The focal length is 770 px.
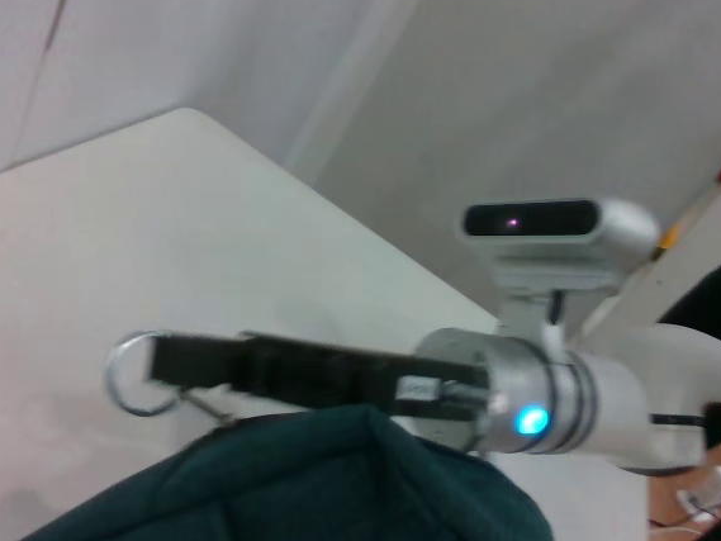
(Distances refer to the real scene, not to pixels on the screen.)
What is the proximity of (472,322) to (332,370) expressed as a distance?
0.482 metres

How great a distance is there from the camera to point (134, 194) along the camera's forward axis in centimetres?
63.1

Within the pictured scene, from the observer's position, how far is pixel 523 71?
1319 mm

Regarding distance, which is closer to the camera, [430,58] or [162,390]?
[162,390]

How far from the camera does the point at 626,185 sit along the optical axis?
1347 millimetres

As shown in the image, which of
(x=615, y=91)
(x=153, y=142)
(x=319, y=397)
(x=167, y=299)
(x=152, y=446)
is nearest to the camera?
(x=319, y=397)

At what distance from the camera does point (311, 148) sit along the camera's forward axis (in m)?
1.372

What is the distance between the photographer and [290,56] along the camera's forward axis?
956 mm

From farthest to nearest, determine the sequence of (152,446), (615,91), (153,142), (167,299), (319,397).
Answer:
(615,91) > (153,142) > (167,299) > (152,446) > (319,397)

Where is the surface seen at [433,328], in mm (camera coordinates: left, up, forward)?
(-69, -55, 728)

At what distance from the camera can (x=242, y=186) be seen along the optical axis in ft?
2.402

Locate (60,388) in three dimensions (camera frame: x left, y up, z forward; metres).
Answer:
(0.178, -0.070, 0.459)

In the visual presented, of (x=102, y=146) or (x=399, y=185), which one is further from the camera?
(x=399, y=185)

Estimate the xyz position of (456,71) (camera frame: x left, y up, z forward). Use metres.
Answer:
(-0.168, 0.348, 1.361)

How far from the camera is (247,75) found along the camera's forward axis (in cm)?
87.2

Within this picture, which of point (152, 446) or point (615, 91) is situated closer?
point (152, 446)

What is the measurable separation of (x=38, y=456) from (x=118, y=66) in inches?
12.69

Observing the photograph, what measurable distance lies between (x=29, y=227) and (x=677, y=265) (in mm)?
1315

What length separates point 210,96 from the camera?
819mm

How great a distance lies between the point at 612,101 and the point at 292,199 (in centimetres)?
74.2

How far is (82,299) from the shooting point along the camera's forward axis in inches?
20.45

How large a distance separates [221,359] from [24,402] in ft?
0.609

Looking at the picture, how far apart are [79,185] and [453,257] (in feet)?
3.347
